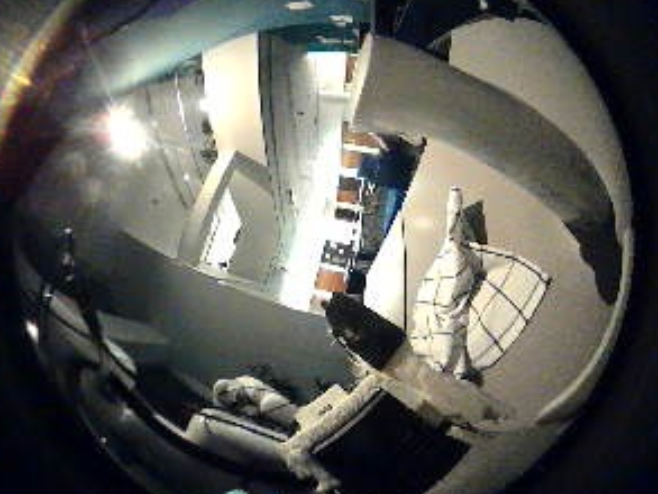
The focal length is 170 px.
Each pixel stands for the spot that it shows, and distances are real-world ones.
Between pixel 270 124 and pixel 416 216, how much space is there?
134.13 inches

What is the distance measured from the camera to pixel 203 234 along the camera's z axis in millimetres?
2518

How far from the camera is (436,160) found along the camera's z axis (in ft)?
1.564

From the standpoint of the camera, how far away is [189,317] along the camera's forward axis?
6.702 feet

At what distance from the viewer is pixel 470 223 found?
0.959 ft

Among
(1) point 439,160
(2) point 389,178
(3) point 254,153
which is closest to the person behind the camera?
(1) point 439,160

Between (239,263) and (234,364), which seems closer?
(234,364)

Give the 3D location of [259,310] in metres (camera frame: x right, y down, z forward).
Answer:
(-0.956, 0.901, 2.178)

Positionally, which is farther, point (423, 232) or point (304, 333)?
point (304, 333)

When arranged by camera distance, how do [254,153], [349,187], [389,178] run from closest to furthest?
1. [389,178]
2. [254,153]
3. [349,187]

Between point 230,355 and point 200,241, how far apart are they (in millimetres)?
1930

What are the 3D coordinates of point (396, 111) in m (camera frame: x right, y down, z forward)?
(0.031, -0.059, 0.058)

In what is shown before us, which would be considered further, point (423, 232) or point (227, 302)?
point (227, 302)

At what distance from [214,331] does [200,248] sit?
143.1cm

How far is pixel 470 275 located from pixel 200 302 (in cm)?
300.0

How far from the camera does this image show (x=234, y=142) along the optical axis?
2785 millimetres

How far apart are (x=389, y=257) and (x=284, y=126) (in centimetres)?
373.0

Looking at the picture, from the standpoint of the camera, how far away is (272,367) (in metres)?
1.983

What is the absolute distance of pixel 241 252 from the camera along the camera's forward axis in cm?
382.1

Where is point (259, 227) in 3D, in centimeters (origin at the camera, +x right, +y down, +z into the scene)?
(-172.3, -45.9, 398.1)

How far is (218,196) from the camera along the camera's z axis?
2.701 meters

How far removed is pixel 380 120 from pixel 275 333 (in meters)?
2.511

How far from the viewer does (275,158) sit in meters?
3.204
